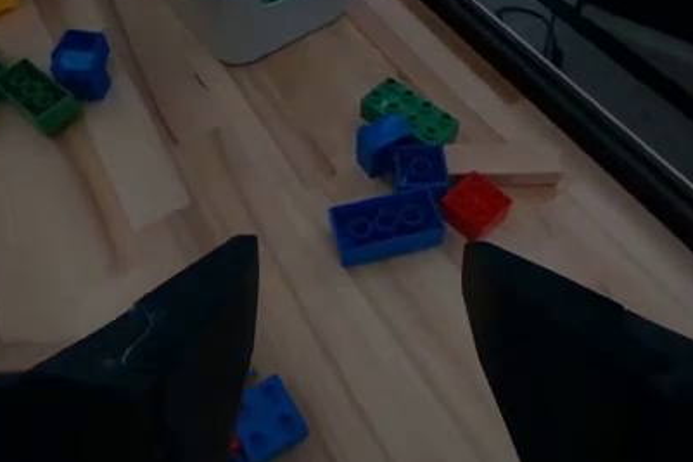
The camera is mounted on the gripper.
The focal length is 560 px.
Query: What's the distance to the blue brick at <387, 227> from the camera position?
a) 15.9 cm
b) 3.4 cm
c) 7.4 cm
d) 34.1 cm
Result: d) 34.1 cm
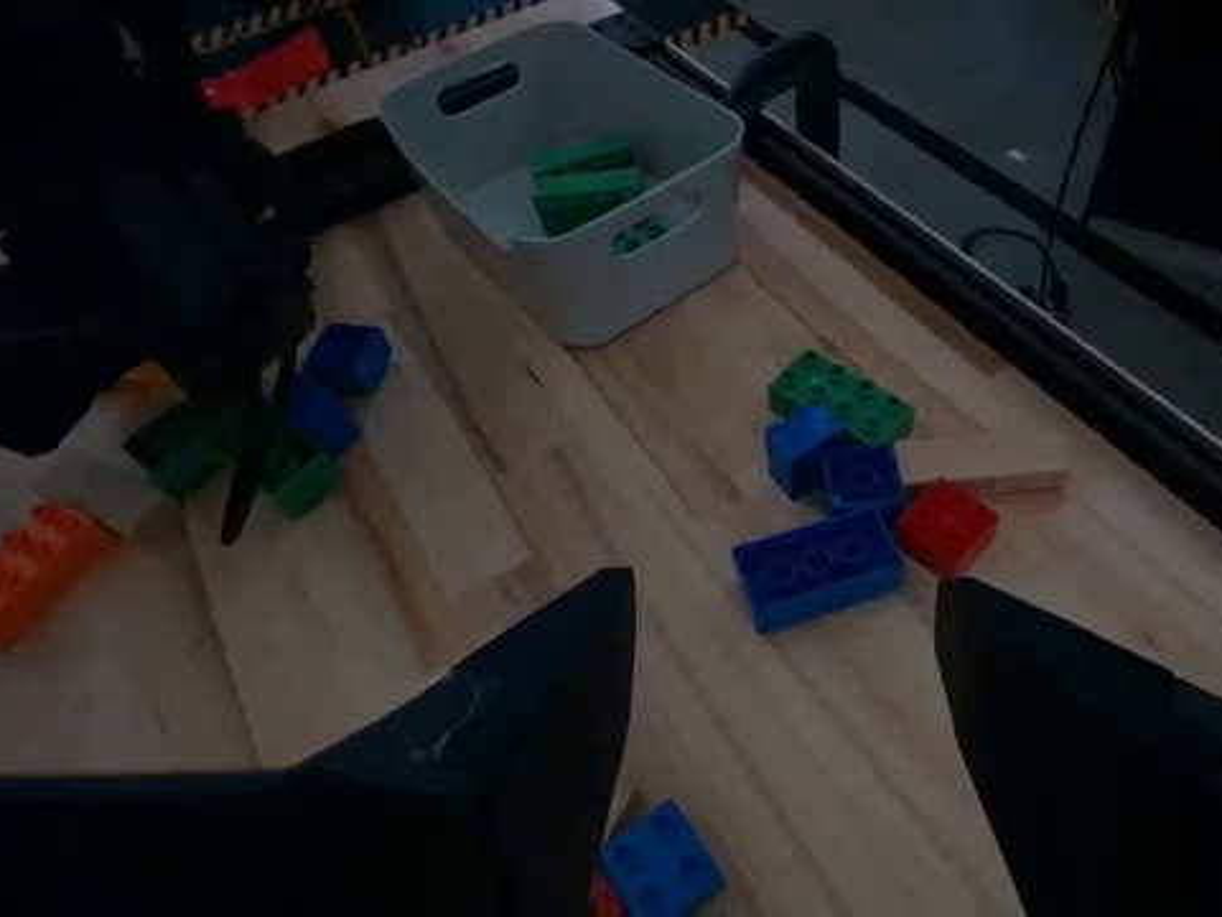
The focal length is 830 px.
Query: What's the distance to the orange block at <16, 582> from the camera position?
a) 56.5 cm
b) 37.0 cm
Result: b) 37.0 cm
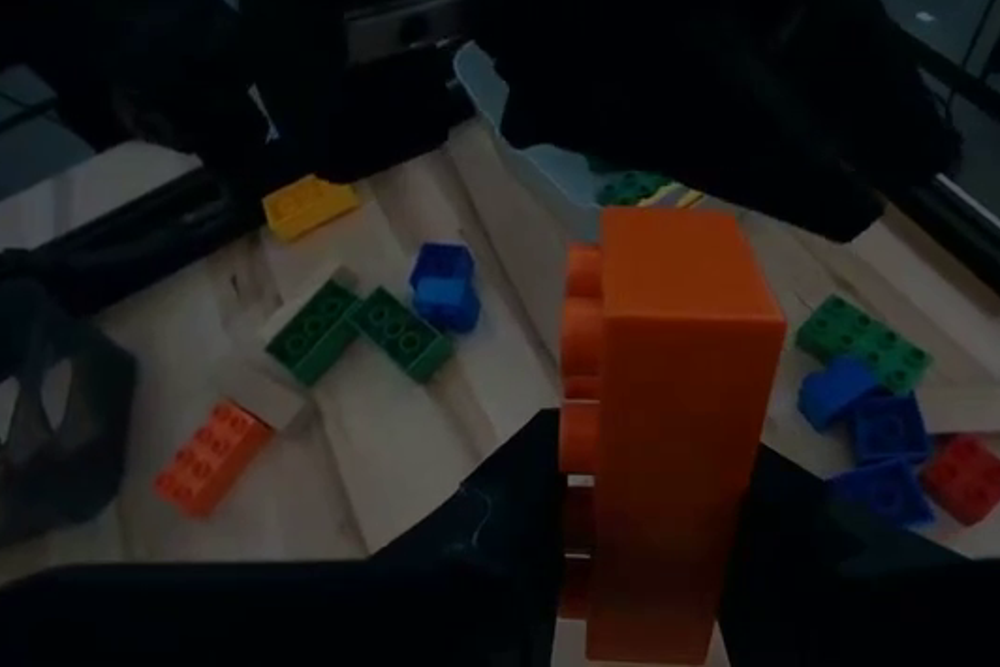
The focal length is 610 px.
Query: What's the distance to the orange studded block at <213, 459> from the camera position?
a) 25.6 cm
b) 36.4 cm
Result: b) 36.4 cm
